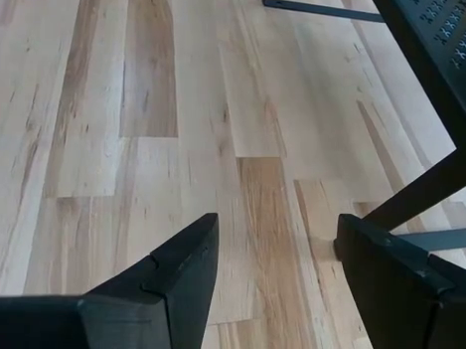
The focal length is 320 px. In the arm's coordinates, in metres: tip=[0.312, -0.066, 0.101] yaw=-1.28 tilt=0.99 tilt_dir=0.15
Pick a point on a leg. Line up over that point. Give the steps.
Leg: pixel (456, 171)
Going straight down, the gripper lands at: (230, 302)
Gap right in the picture ≈ 0.074 m
Gap up in the picture ≈ 0.029 m
Picture right, in the arm's axes = (cos(yaw), sin(yaw)) = (cos(-1.28), sin(-1.28)) = (0.287, -0.958)
Picture up, in the arm's axes = (-sin(yaw), cos(yaw)) = (0.958, 0.287)
Move = gap right * picture right + gap up * picture up = 0.074 * (0.287, -0.958) + 0.029 * (0.958, 0.287) = (0.049, -0.063) m
Goal = tip + move = (0.312, -0.066) + (0.049, -0.063) = (0.361, -0.129) m
Distance to move = sqrt(0.049^2 + (-0.063)^2) = 0.080 m
Already lined up (within 0.02 m)? 0.080 >= 0.02, so no
